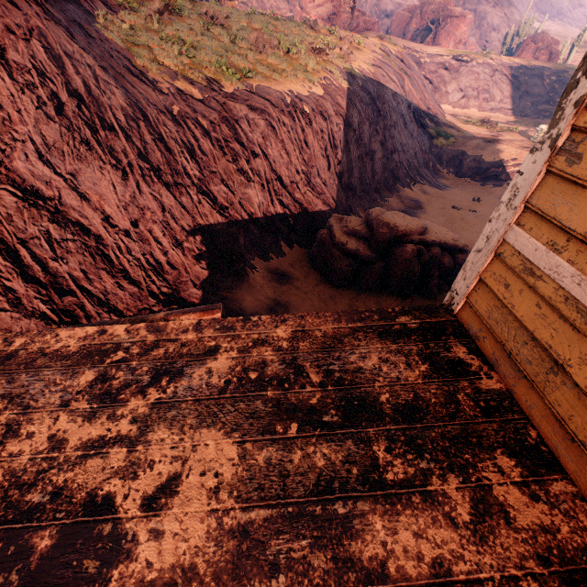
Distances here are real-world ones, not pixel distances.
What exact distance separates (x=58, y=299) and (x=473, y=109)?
4270 cm

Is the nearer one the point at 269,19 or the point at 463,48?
the point at 269,19

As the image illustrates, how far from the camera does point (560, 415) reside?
158 centimetres

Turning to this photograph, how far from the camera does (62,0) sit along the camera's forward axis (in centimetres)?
869

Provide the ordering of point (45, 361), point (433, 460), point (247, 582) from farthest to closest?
point (45, 361)
point (433, 460)
point (247, 582)

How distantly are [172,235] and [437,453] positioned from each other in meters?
8.08

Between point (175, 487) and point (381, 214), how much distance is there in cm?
963

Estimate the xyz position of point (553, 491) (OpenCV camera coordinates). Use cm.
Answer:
(131, 100, 148)

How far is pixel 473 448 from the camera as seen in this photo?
1.64m

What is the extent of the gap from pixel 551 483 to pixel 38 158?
9123 mm

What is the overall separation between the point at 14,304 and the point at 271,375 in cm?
683

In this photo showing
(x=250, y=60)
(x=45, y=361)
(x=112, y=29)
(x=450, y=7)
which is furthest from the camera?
(x=450, y=7)

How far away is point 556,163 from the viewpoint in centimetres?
164

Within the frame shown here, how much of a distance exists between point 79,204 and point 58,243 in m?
1.03

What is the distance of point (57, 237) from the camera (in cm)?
647

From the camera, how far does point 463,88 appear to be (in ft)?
111

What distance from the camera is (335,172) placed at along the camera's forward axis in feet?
41.2

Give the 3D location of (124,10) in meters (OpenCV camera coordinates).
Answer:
(-6.48, -10.83, 11.23)

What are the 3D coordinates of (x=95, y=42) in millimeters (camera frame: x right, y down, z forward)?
(-5288, -6711, 7852)

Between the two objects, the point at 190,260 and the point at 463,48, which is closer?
the point at 190,260

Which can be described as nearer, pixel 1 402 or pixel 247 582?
pixel 247 582

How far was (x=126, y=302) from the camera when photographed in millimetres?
7219

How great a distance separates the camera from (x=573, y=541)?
1.33 meters
